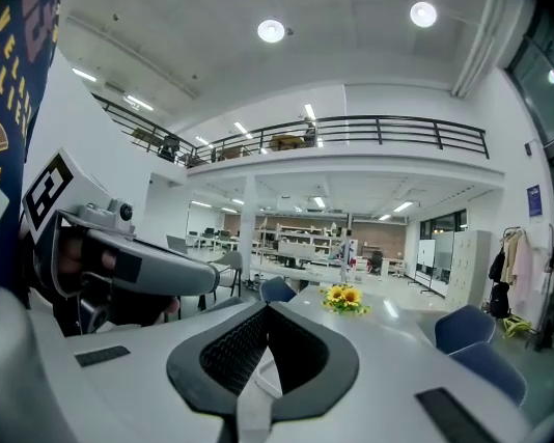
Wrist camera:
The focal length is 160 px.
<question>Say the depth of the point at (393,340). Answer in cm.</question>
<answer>From the viewpoint of this photo, the point at (393,340) is 40.7 cm away.</answer>
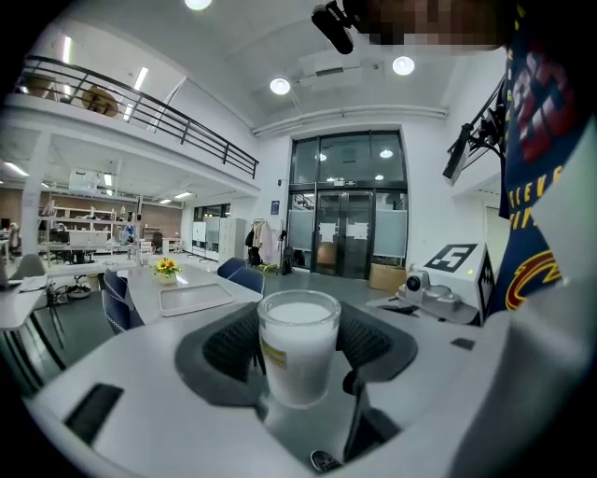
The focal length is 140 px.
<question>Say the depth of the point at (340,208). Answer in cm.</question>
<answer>From the viewpoint of this photo, the point at (340,208) is 397.3 cm away.</answer>
